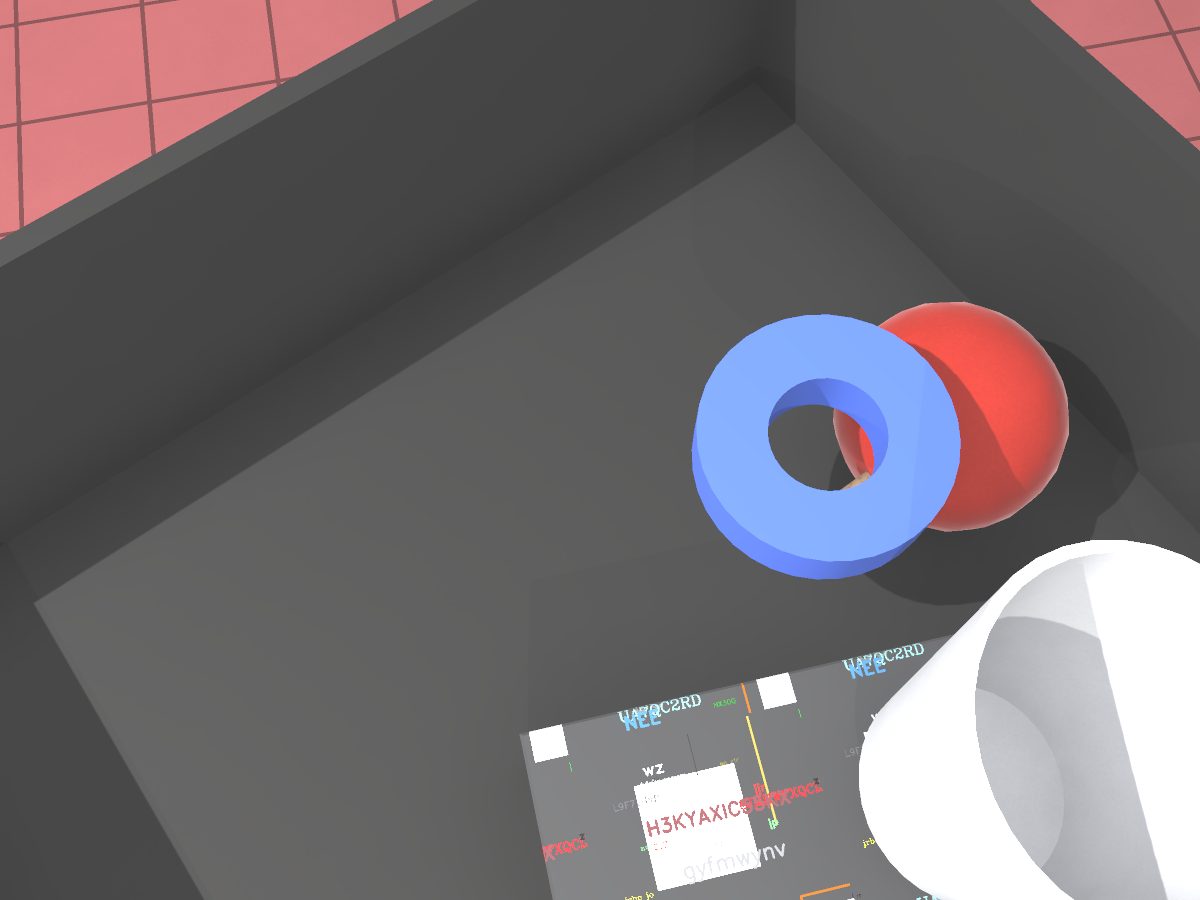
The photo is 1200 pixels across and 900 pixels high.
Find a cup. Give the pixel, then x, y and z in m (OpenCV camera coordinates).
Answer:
(1052, 738), at (0.122, 0.078, 0.341)

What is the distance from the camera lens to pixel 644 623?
40.1 centimetres

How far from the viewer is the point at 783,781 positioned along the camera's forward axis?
34.4 centimetres

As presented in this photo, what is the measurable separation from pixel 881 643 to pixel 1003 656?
74 millimetres

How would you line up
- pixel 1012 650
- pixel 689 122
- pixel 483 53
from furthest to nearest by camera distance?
pixel 689 122
pixel 483 53
pixel 1012 650

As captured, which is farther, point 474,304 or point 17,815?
point 474,304

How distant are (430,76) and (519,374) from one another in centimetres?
11.1

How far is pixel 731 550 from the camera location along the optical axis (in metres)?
0.410

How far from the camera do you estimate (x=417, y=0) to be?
0.507 m

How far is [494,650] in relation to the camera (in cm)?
39.7

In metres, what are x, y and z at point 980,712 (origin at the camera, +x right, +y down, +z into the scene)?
(0.103, 0.071, 0.342)

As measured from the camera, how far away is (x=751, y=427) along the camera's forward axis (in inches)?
13.22

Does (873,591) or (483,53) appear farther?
(873,591)

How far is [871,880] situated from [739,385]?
5.35 inches

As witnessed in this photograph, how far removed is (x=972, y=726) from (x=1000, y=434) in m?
0.124

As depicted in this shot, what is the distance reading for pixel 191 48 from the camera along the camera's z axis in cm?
49.8

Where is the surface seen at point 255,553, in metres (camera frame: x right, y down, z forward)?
(-0.112, 0.034, 0.411)

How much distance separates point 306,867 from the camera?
14.63 inches
